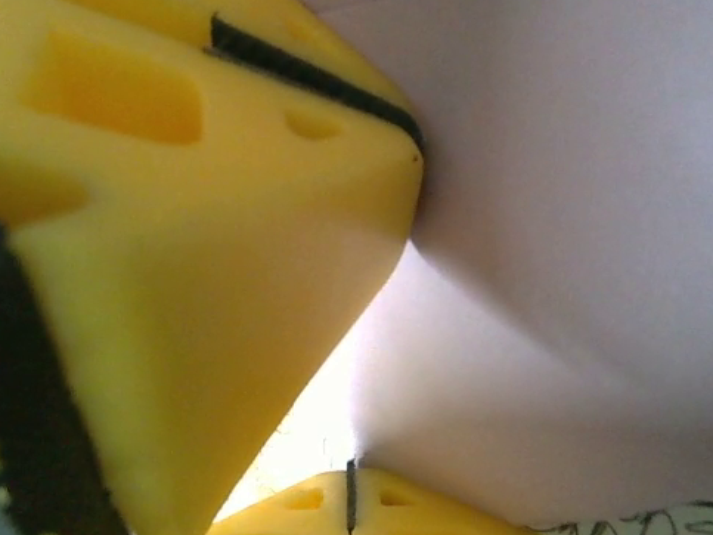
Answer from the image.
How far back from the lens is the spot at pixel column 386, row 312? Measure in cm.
That's 7 centimeters.

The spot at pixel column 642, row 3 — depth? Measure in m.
Roughly 0.04 meters.

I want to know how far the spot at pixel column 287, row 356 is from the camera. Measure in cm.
I'd say 4 centimeters.

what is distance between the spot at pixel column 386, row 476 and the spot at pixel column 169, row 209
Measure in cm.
Around 7 centimeters, point to point.

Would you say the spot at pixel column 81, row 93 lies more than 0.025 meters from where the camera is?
yes

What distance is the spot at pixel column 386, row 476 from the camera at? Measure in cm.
Roughly 9 centimeters from the viewpoint.

